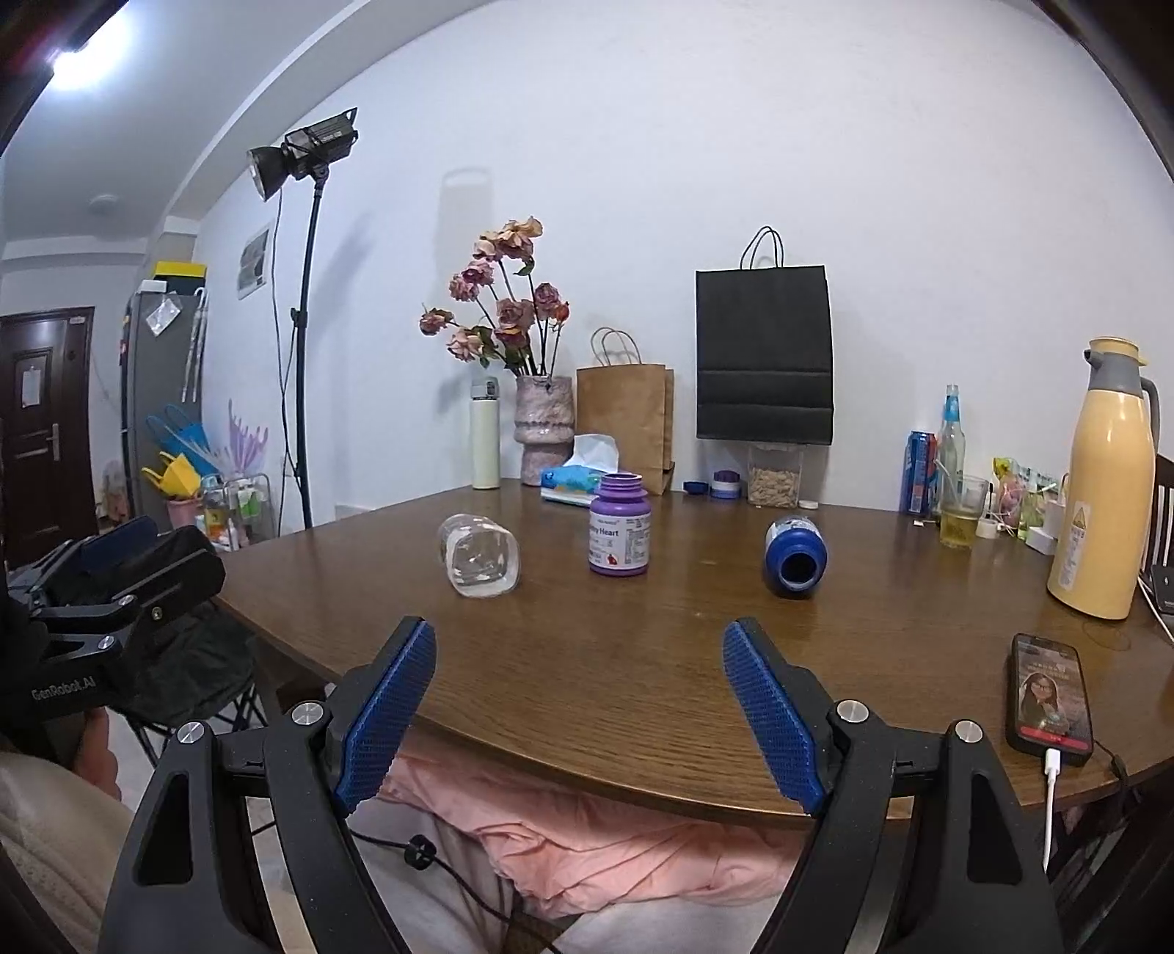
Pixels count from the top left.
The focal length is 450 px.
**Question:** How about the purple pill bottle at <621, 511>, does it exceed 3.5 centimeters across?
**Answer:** yep

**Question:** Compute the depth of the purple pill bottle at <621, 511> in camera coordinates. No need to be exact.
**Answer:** Depth: 44 centimeters.

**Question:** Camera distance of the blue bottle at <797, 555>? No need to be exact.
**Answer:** Somewhere near 39 centimeters.

